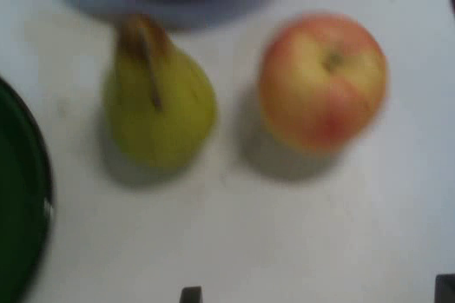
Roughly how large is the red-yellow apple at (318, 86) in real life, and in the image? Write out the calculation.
Physical span ≈ 8.4 cm
Edge pixels: (290, 144), (352, 20)
Apparent span = sqrt((352 - 290)^2 + (144 - 20)^2) = 139 px
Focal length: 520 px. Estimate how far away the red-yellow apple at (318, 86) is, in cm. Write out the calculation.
Depth = focal length * physical span / apparent span = 520 * 8.4 / 139 = 31.4 cm
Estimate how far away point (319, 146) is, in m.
0.33
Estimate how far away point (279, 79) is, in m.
0.31
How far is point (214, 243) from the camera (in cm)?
35.5
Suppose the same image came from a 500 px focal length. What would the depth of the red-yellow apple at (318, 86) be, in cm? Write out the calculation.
Depth = focal length * physical span / apparent span = 500 * 8.4 / 139 = 30.2 cm
